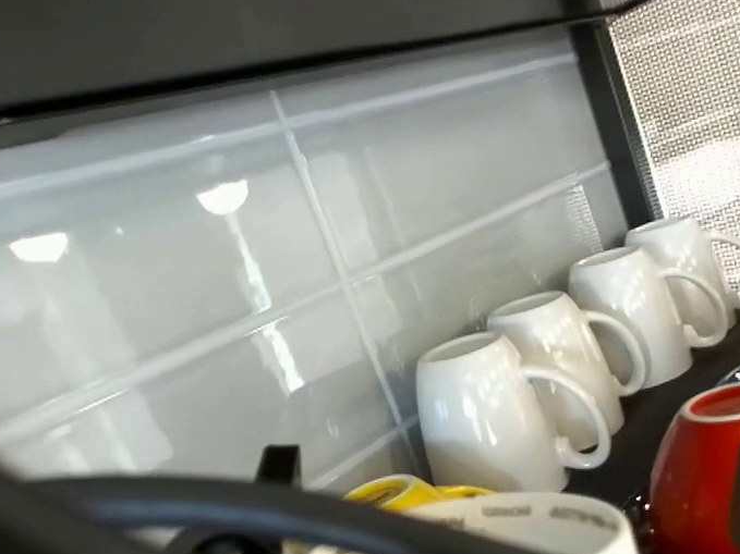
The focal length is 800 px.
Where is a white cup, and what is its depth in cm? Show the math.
Position in the image: (494, 447)
Edges: (419, 413), (599, 409)
Size in pixels = sqrt((599 - 419)^2 + (413 - 409)^2) = 180 px
Actual size: about 10.8 cm
Depth = focal length * actual size / size in pixels = 800 * 10.8 / 180 = 48.0 cm
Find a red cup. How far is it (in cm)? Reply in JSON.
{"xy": [731, 415], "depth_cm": 32.0}
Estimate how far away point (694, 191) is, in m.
0.773
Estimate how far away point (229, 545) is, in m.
0.116
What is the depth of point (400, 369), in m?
0.538
